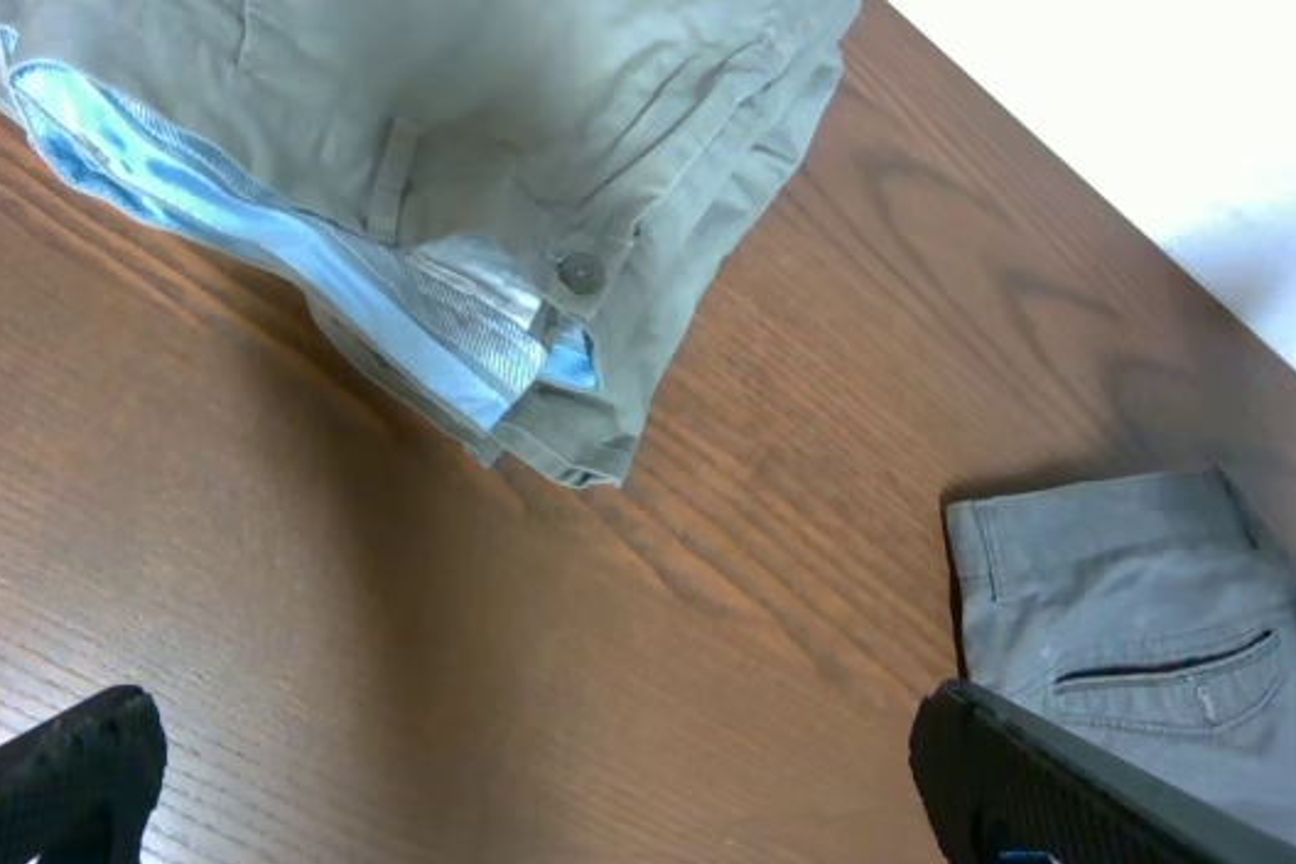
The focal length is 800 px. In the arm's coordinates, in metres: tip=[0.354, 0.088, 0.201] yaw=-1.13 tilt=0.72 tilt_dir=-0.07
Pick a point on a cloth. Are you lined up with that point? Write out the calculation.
Cloth: pixel (1137, 614)
Spot straight below the gripper: (308, 616)
Error right in the picture ≈ 0.403 m
Error up in the picture ≈ -0.004 m
Picture right, in the arm's axes = (cos(yaw), sin(yaw)) = (cos(-1.13), sin(-1.13)) = (0.427, -0.904)
Picture up, in the arm's axes = (-sin(yaw), cos(yaw)) = (0.904, 0.427)
Move = error right × picture right + error up × picture up = 0.403 × (0.427, -0.904) + (-0.004) × (0.904, 0.427) = (0.168, -0.366) m
Target = tip + move = (0.354, 0.088) + (0.168, -0.366) = (0.522, -0.278) m
Length of the move = √(0.168² + (-0.366)²) = 0.403 m
Lined up (within 0.02 m)? 0.403 ≥ 0.02, so no
